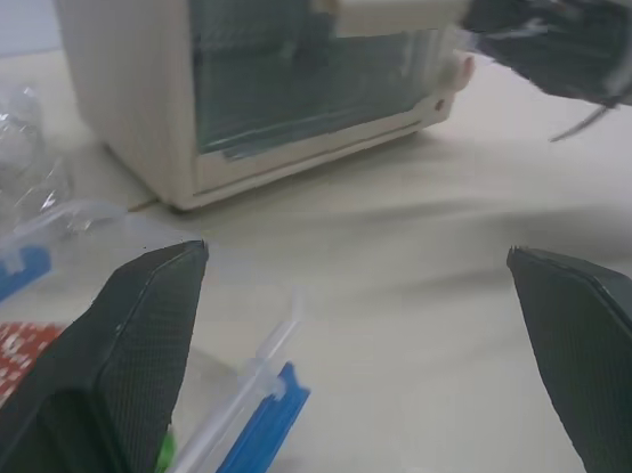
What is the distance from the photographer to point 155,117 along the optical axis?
27.2 cm

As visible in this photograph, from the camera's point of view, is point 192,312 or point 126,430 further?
point 192,312

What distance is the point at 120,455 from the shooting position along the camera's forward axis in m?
0.063

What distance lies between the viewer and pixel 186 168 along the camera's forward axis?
0.920 feet

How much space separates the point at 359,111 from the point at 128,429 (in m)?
0.329

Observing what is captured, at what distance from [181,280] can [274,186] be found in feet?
0.904

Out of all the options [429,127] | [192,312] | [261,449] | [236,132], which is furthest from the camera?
[429,127]

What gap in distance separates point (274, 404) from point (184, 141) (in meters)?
0.166

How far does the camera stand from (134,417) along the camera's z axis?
0.066 metres

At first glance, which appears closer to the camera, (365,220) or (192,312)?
(192,312)

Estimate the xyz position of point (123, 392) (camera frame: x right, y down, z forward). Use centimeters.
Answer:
(-2.7, 2.2, 6.3)

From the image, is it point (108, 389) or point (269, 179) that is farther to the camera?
point (269, 179)

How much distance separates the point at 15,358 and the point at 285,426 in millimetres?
106

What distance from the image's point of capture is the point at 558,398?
80 mm

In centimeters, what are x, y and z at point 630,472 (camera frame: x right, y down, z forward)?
(4.5, 3.4, 6.3)

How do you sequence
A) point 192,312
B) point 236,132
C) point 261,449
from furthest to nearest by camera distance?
point 236,132 > point 261,449 > point 192,312

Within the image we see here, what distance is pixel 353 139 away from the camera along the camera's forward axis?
1.220 feet

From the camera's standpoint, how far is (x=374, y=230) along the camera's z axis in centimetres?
32.4

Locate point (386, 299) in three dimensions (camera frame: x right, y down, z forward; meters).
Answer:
(0.042, 0.038, 0.271)

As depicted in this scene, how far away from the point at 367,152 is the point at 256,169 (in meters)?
0.135

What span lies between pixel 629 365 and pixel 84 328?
0.256 feet

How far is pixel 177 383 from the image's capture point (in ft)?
0.267

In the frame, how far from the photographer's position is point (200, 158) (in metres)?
0.283
